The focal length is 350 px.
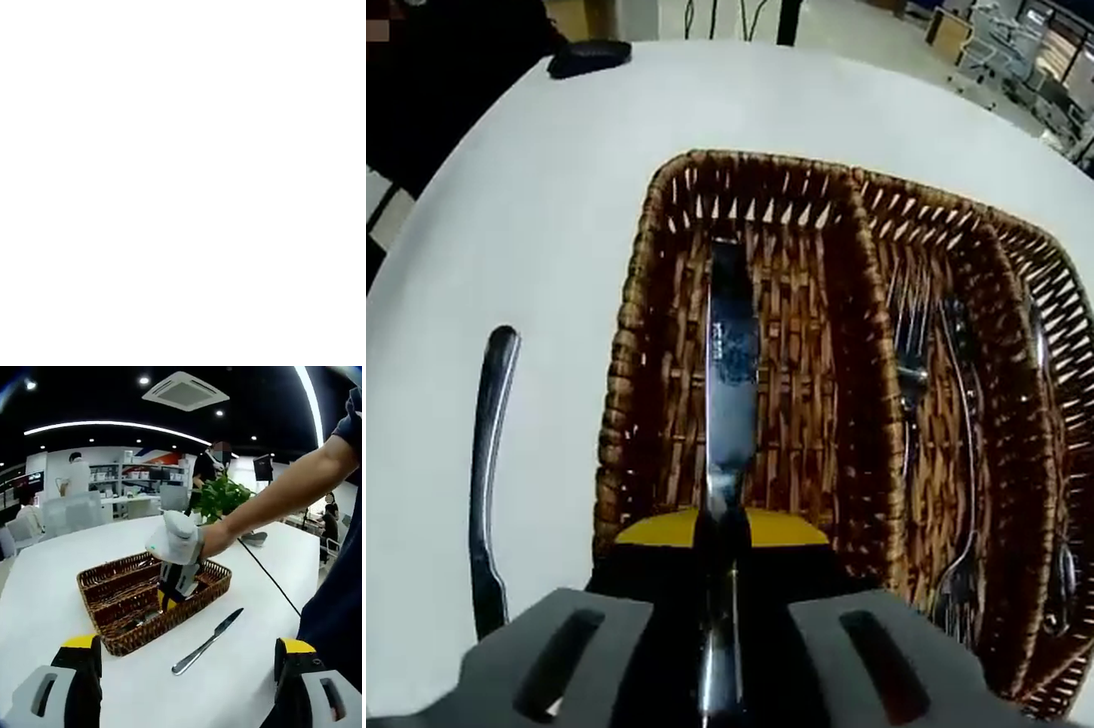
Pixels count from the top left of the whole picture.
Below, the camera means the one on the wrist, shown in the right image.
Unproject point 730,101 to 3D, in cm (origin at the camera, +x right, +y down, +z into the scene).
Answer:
(0.3, -22.2, 23.8)

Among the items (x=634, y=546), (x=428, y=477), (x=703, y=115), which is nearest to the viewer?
(x=634, y=546)

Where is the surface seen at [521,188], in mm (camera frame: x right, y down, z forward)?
(-147, -123, 193)

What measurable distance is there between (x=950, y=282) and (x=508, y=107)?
433mm

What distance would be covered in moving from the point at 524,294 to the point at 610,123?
0.166 meters

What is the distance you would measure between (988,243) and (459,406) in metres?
0.288

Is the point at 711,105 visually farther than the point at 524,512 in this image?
Yes

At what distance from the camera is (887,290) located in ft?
0.542

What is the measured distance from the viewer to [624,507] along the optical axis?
95mm

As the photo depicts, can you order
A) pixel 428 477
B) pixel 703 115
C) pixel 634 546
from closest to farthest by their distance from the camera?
1. pixel 634 546
2. pixel 428 477
3. pixel 703 115

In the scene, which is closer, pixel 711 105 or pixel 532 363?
pixel 532 363

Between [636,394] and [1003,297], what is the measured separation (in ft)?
0.566

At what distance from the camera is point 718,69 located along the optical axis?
26.6 cm

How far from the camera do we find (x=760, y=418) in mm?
142

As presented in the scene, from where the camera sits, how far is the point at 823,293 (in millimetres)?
164

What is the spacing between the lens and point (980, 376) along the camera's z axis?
151 mm

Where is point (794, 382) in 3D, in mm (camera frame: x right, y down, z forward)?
(27, 7, 148)

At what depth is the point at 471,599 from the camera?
0.108 meters

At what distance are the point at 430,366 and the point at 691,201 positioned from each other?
0.171 meters

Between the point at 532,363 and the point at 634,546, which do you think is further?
the point at 532,363

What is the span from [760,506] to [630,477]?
0.180 ft

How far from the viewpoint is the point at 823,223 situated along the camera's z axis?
0.168m

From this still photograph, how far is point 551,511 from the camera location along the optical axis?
0.131 m
